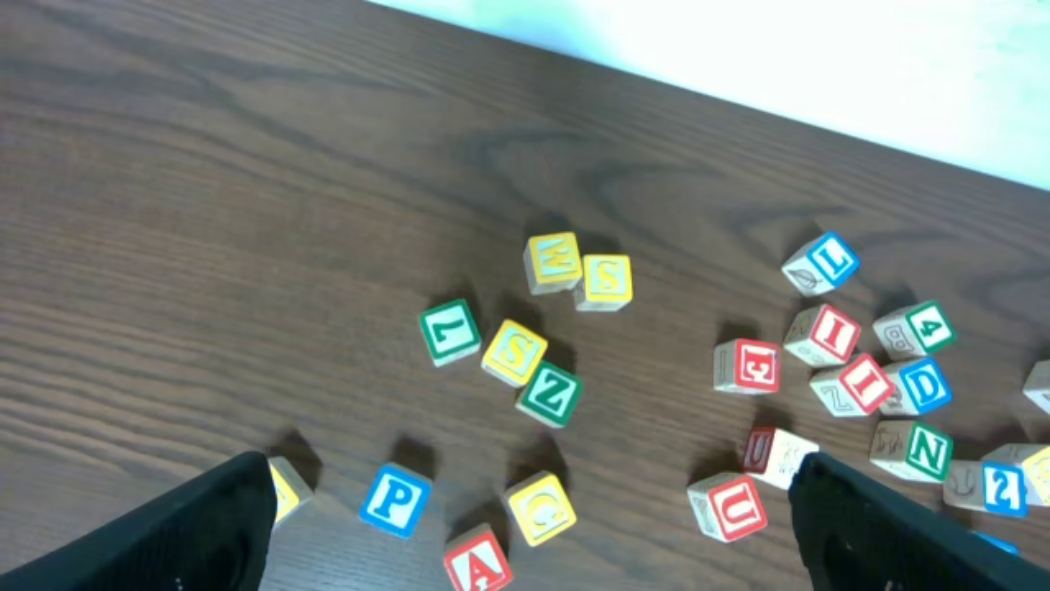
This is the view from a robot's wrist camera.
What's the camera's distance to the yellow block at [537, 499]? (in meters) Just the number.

0.298

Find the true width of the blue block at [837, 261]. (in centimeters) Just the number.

3.1

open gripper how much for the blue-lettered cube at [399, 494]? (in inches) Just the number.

1.2

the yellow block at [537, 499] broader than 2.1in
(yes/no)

no

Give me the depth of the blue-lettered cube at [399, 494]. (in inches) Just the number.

11.3

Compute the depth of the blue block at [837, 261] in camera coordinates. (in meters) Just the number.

0.360

